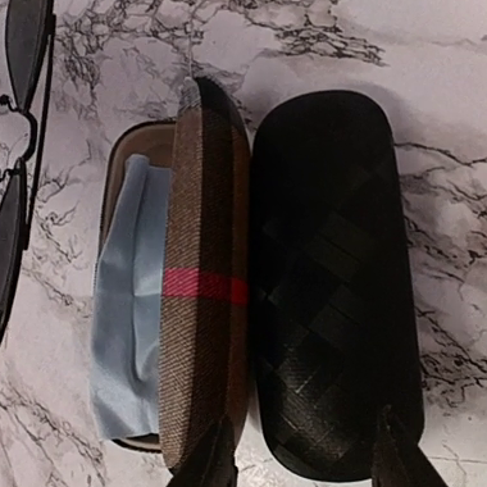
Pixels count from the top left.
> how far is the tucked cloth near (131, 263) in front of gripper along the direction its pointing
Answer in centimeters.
About 10.6 cm.
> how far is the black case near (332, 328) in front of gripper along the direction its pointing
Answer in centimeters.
About 5.5 cm.
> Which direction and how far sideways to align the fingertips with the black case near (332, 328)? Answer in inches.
0.4 in to the right.
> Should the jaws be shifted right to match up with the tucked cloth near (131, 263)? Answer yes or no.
No.
